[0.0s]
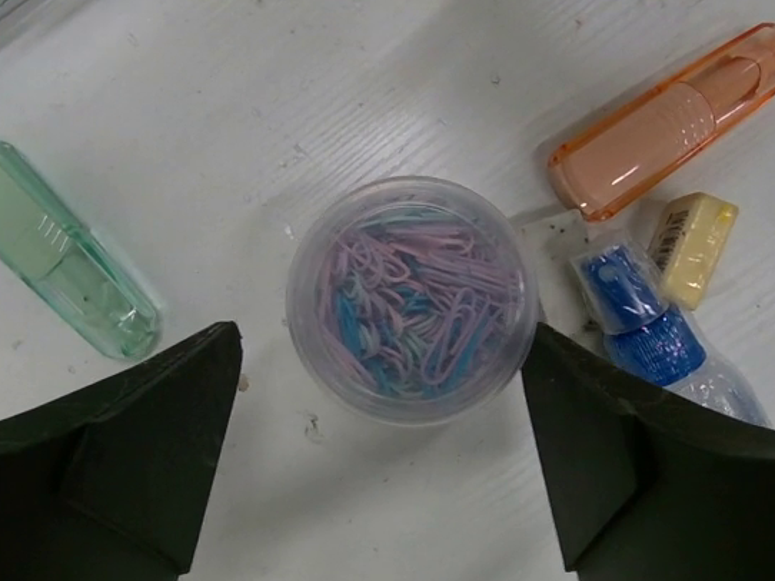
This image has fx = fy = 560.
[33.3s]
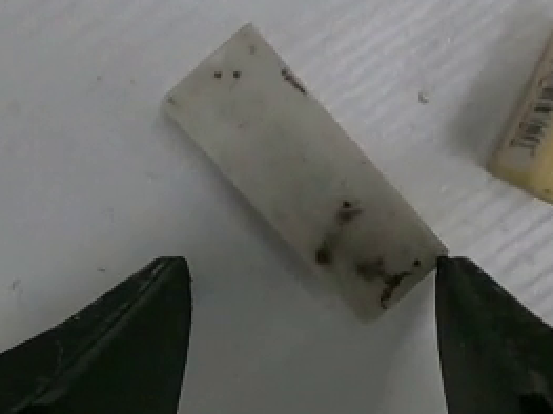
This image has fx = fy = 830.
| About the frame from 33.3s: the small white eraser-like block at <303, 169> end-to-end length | 2.3 inches. |
